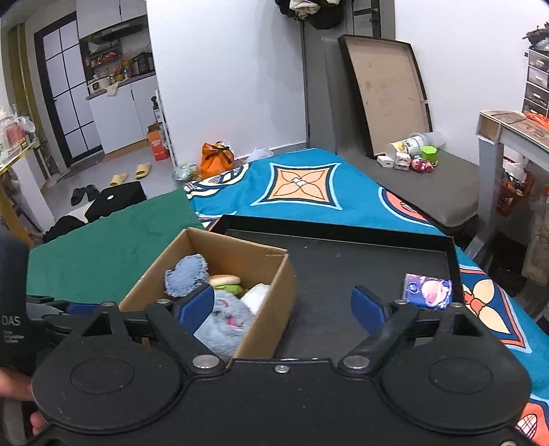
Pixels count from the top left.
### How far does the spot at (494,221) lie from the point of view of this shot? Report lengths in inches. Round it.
19 in

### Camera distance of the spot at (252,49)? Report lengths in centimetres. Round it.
120 cm

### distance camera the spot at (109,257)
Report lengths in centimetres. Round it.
44 cm

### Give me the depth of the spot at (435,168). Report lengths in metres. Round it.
0.64 m

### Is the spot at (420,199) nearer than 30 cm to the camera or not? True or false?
false

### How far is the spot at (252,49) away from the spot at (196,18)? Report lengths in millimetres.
382 mm

